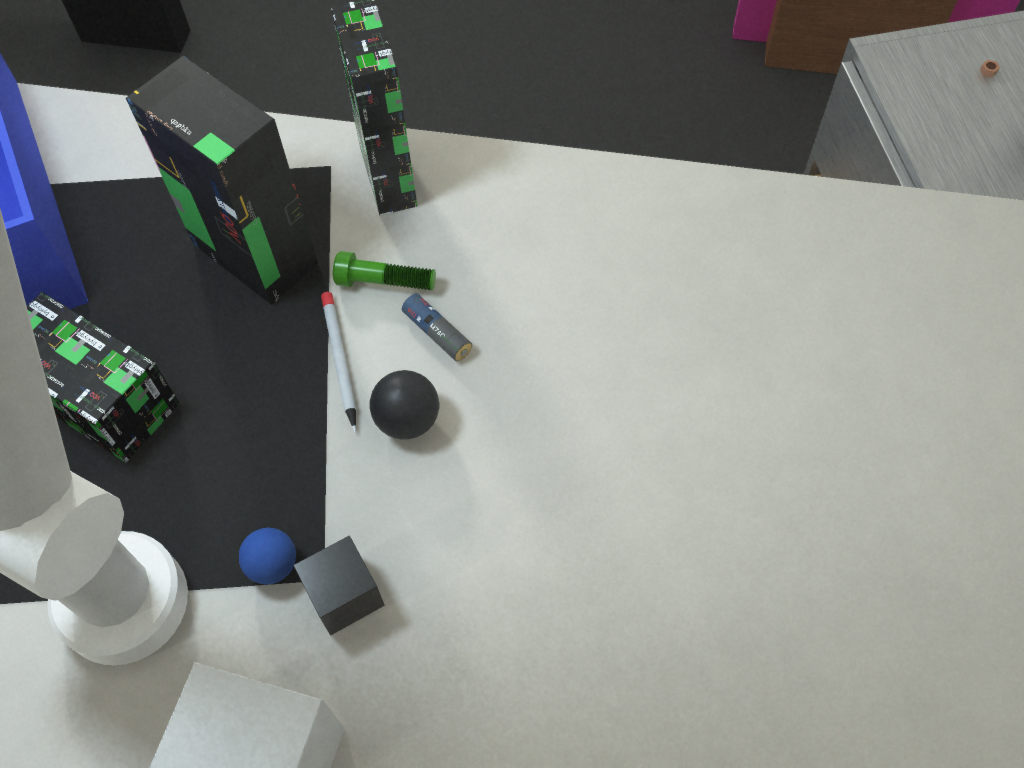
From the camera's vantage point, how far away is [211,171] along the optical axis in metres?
0.80

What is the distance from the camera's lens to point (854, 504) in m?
0.85

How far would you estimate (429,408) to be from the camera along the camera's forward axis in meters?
0.85

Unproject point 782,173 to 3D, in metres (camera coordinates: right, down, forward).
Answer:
(0.258, -0.201, 1.013)

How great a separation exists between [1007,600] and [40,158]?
3.096 feet

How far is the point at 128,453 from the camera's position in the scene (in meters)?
0.87

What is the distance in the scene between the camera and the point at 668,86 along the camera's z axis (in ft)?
7.46

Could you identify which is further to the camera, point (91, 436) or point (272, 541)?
point (91, 436)

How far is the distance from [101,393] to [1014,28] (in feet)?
3.38

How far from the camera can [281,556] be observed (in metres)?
0.80

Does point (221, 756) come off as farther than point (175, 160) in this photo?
No

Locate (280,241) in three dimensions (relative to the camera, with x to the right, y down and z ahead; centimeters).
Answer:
(-19.7, -12.1, 90.2)

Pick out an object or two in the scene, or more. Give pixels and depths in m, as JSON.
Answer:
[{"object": "ball", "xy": [404, 404], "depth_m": 0.838}, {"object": "cube", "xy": [339, 585], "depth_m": 0.774}]

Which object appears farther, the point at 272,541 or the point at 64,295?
the point at 64,295

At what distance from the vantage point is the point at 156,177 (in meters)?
1.02

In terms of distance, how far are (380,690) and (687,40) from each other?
1.91 m

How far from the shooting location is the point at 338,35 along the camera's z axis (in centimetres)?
87.9

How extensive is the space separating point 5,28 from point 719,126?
5.278ft
